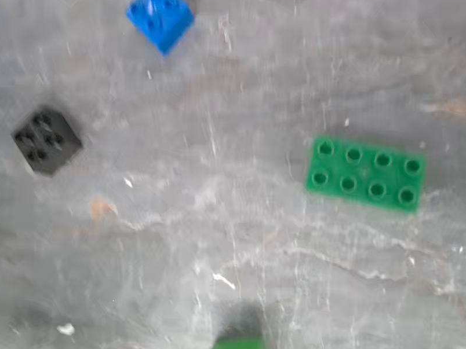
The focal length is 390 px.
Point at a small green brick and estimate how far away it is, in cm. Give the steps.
Position in the image: (367, 173)
Edges: (310, 162), (422, 185)
Span in pixels = √((422 − 310)² + (185 − 162)²) = 114 px
Real span ≈ 6.3 cm
Distance = focal length × real span / span in pixels = 390 × 6.3 / 114 = 21.6 cm
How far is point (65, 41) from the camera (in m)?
0.287
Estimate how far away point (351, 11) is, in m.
0.252
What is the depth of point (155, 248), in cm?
26.4
